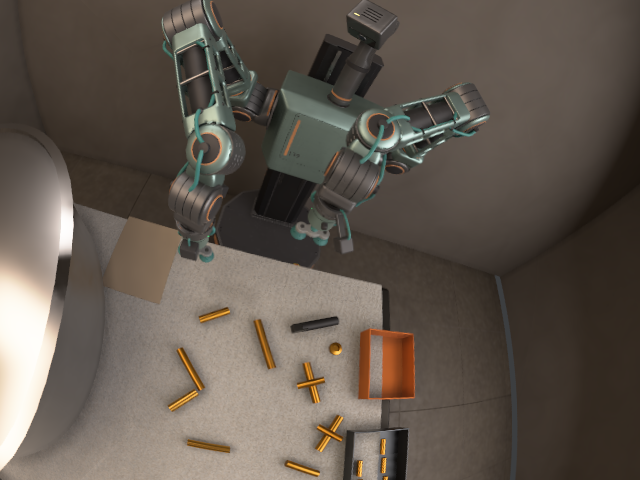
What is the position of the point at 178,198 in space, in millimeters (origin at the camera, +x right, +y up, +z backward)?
(-201, 59, -357)

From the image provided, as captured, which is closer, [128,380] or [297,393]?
[128,380]

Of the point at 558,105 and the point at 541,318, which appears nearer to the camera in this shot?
the point at 558,105

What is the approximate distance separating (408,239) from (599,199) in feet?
5.380

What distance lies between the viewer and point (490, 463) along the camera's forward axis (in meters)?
1.373

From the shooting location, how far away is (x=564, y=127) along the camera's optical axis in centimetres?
98.1

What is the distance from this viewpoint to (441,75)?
0.943 metres

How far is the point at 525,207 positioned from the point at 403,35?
4.698 ft

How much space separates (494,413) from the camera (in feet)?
5.305

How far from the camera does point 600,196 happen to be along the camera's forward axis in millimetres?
1301

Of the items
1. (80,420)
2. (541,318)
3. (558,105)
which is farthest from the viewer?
(541,318)

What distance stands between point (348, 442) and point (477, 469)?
1.771m

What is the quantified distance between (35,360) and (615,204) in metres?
3.060

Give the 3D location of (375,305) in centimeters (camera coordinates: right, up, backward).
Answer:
(17.5, -20.7, -84.8)

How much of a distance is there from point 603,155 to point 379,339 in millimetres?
1814

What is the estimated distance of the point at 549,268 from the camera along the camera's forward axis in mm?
1886

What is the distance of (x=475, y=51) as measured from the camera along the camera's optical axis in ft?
2.672

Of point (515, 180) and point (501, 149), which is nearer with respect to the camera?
point (501, 149)

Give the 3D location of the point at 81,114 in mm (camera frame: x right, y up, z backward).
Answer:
(-1423, 749, -1100)

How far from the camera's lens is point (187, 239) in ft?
1.478

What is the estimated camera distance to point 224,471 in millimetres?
462

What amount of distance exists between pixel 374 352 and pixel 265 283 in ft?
1.240

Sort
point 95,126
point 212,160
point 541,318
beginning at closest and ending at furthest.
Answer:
point 212,160 < point 95,126 < point 541,318
